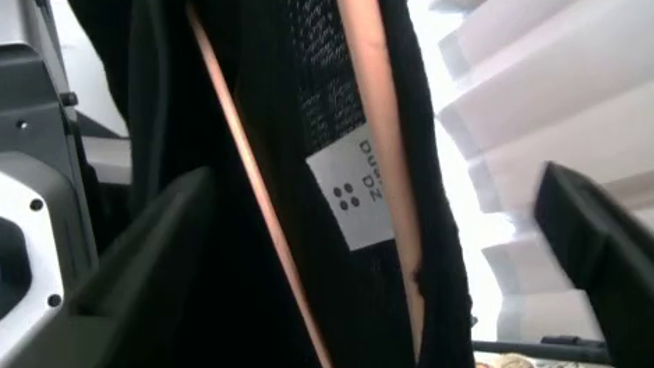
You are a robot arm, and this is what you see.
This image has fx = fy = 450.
Quick one: depth of the surface at (551,137)? Tell me briefly.
I'd estimate 1008 millimeters.

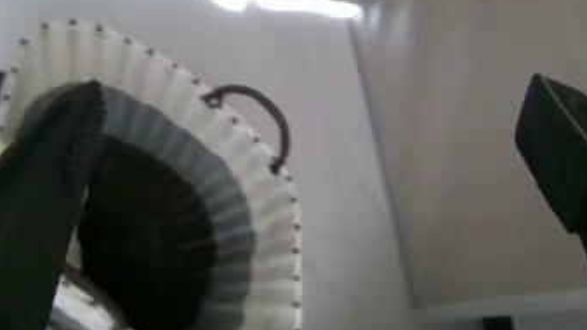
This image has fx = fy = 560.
Quick one: depth of the surface at (244,226)? Tell me briefly.
I'd estimate 936 millimeters.

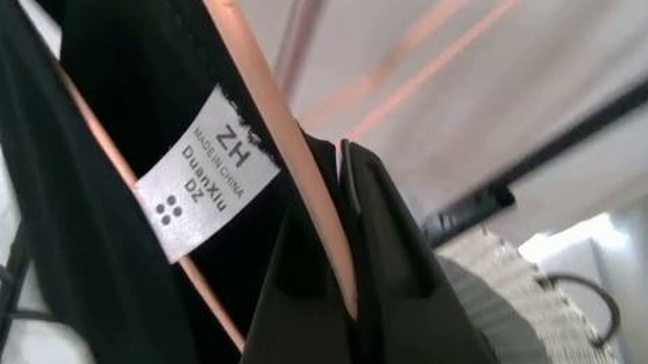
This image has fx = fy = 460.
Quick one: depth of the surface at (0,316)? Tell me briefly.
I'd estimate 864 millimeters.

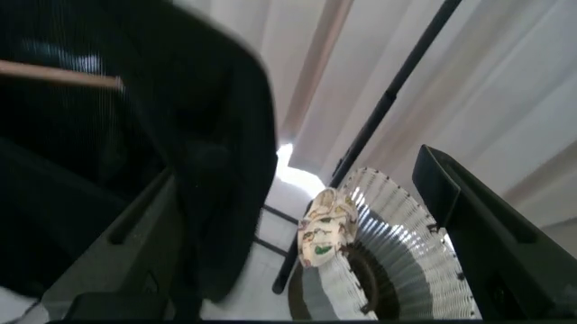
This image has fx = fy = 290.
Quick one: depth of the surface at (368,247)? Tell me briefly.
I'd estimate 995 millimeters.

